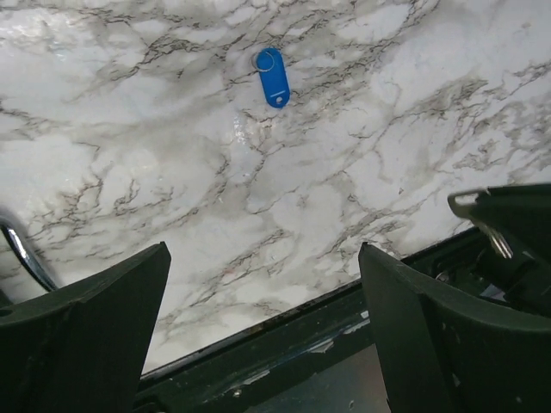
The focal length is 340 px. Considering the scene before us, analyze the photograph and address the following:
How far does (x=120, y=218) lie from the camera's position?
0.935 ft

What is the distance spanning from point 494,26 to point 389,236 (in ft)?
0.832

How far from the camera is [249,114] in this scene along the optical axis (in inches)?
11.39

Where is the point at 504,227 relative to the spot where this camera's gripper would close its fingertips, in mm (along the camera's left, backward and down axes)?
(-124, -23, -10)

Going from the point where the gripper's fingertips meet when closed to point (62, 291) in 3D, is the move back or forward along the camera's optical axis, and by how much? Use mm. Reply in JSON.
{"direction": "back", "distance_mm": 56}

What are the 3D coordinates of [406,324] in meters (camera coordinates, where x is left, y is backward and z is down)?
(-0.037, -0.097, 0.033)

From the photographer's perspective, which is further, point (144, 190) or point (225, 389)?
point (225, 389)

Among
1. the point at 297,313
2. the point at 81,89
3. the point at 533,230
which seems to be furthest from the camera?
the point at 297,313

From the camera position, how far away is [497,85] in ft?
1.271

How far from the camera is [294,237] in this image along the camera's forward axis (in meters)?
0.368

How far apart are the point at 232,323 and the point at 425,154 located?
0.299 metres

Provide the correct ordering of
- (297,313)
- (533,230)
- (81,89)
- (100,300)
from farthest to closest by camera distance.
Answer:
(297,313)
(81,89)
(533,230)
(100,300)

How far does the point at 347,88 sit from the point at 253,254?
0.620ft

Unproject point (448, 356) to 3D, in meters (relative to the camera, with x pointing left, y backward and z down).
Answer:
(-0.038, -0.074, 0.032)

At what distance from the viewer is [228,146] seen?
0.295m

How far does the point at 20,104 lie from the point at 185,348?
11.06 inches

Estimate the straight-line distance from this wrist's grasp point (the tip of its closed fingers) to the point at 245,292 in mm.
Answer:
240

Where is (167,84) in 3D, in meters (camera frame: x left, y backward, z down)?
(0.084, -0.255, -0.096)

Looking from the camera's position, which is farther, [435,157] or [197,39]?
[435,157]

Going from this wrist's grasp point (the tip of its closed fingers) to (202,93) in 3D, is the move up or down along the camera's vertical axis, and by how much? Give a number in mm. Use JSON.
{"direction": "up", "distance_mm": 112}

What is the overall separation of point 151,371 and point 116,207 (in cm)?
20.5

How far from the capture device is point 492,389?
6.1cm

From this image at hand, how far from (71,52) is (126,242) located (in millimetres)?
152

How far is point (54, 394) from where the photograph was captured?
7.5 centimetres

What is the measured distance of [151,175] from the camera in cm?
28.0

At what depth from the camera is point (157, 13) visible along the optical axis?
233 millimetres

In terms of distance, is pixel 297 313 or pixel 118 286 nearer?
pixel 118 286
